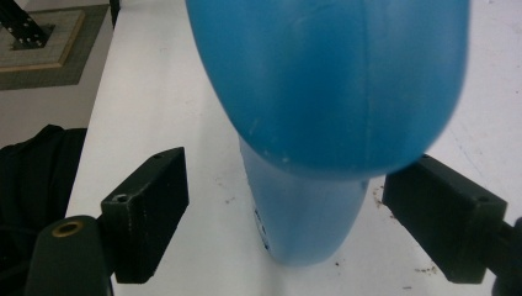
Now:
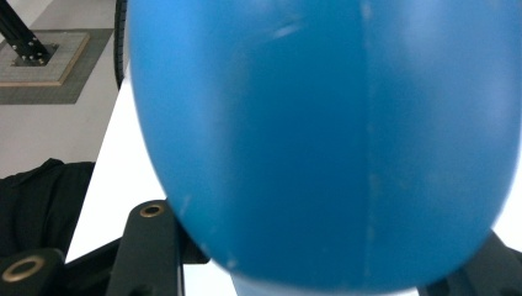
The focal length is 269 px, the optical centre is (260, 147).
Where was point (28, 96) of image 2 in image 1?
[31, 80]
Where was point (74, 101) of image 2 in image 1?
[76, 82]
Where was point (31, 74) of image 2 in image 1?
[30, 57]
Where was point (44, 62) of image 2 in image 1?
[42, 43]
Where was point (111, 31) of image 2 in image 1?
[106, 7]
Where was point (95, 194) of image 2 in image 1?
[92, 146]
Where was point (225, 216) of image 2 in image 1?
moved
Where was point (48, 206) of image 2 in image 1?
[51, 172]
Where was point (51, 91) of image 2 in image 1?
[52, 73]
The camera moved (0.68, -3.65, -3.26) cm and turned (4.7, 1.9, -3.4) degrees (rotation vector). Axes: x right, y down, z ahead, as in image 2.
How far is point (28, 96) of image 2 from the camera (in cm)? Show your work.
In image 1: (31, 80)
Lens distortion: small
Without the rotation = (31, 80) rotated by (-4.7, -1.9, 3.4) degrees = (24, 88)
Parallax in y = 88 - 96 = -8 px, too small to triangulate
Depth by eye: about 125.0 cm
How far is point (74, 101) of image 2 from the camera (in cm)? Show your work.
In image 1: (76, 82)
Lens distortion: small
Without the rotation = (76, 82) rotated by (-4.7, -1.9, 3.4) degrees = (70, 93)
Parallax in y = 93 - 101 = -8 px, too small to triangulate
Depth by eye: about 122.9 cm
